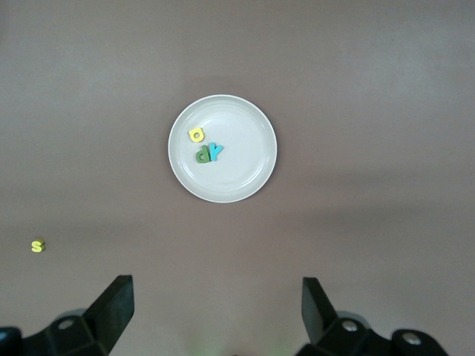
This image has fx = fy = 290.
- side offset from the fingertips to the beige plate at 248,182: Right 1.2 inches
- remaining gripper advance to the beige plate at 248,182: 15.5 inches
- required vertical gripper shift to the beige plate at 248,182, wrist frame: Up 0.3 inches
